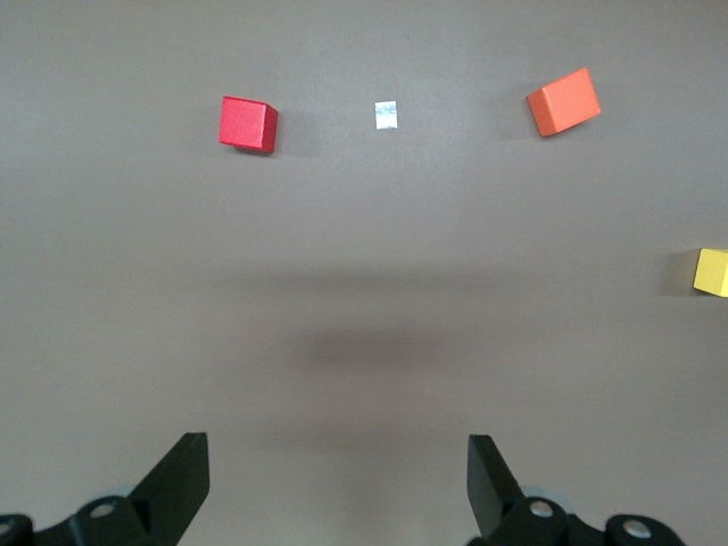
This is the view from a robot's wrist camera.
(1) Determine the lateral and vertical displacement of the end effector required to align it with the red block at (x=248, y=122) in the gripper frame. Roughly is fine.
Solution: Shift 12 centimeters left and 20 centimeters up.
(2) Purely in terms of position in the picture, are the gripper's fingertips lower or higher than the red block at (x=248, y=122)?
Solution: In the picture, the gripper's fingertips appear lower than the red block at (x=248, y=122).
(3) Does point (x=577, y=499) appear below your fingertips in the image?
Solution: Yes.
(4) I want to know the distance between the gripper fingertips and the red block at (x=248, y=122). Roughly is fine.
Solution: 41 centimeters, roughly.
